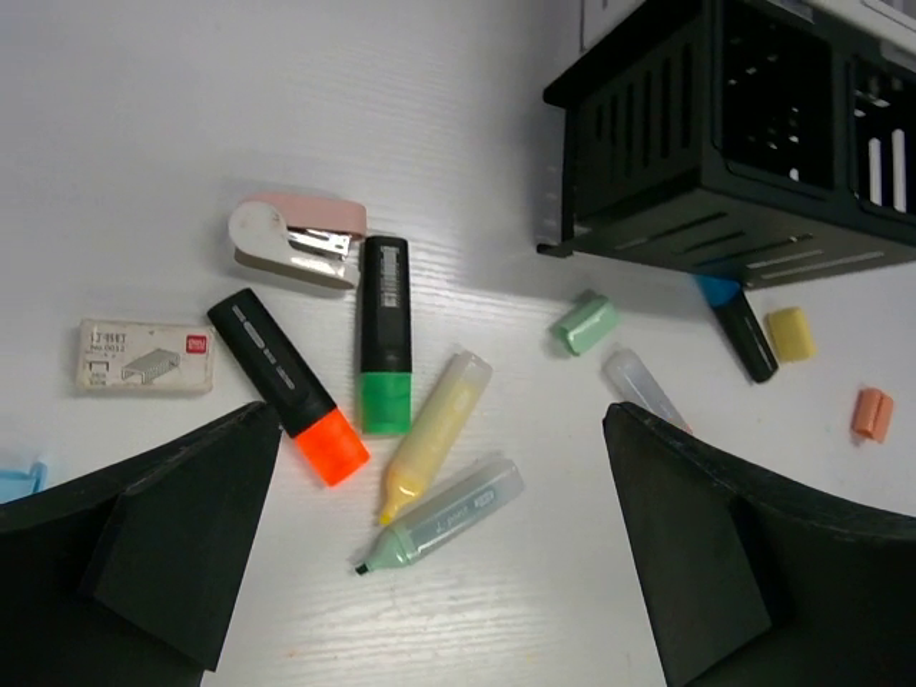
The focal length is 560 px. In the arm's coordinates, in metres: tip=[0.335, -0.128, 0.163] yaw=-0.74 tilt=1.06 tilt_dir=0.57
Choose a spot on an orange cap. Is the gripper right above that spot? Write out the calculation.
Orange cap: at (329, 444)
Going straight down, the gripper lands at: (335, 414)
Error right in the picture: about -0.003 m
Error up in the picture: about -0.015 m
Picture right, in the arm's axes = (cos(yaw), sin(yaw)) = (cos(-0.74), sin(-0.74)) = (0.738, -0.674)
Picture up, in the arm's axes = (-sin(yaw), cos(yaw)) = (0.674, 0.738)
Move = error right * picture right + error up * picture up = -0.003 * (0.738, -0.674) + (-0.015) * (0.674, 0.738) = (-0.012, -0.009) m
Goal = tip + move = (0.335, -0.128) + (-0.012, -0.009) = (0.323, -0.137) m
Distance to move = sqrt((-0.012)^2 + (-0.009)^2) = 0.015 m
Lined up (within 0.02 m)? 0.015 < 0.02, so yes
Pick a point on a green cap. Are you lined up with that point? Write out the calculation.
Green cap: at (382, 390)
Going straight down, the gripper lands at: (335, 414)
Error right in the picture: about 0.024 m
Error up in the picture: about 0.012 m
Picture right, in the arm's axes = (cos(yaw), sin(yaw)) = (cos(-0.74), sin(-0.74)) = (0.738, -0.674)
Picture up, in the arm's axes = (-sin(yaw), cos(yaw)) = (0.674, 0.738)
Move = error right * picture right + error up * picture up = 0.024 * (0.738, -0.674) + 0.012 * (0.674, 0.738) = (0.026, -0.007) m
Goal = tip + move = (0.335, -0.128) + (0.026, -0.007) = (0.361, -0.135) m
Distance to move = sqrt(0.026^2 + (-0.007)^2) = 0.027 m
Lined up (within 0.02 m)? 0.027 >= 0.02, so no
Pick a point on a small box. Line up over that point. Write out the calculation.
Small box: at (125, 357)
Going straight down, the gripper lands at: (335, 414)
Error right in the picture: about -0.092 m
Error up in the picture: about 0.025 m
Picture right, in the arm's axes = (cos(yaw), sin(yaw)) = (cos(-0.74), sin(-0.74)) = (0.738, -0.674)
Picture up, in the arm's axes = (-sin(yaw), cos(yaw)) = (0.674, 0.738)
Move = error right * picture right + error up * picture up = -0.092 * (0.738, -0.674) + 0.025 * (0.674, 0.738) = (-0.051, 0.080) m
Goal = tip + move = (0.335, -0.128) + (-0.051, 0.080) = (0.284, -0.048) m
Distance to move = sqrt((-0.051)^2 + 0.080^2) = 0.095 m
Lined up already (within 0.02 m)? 0.095 >= 0.02, so no
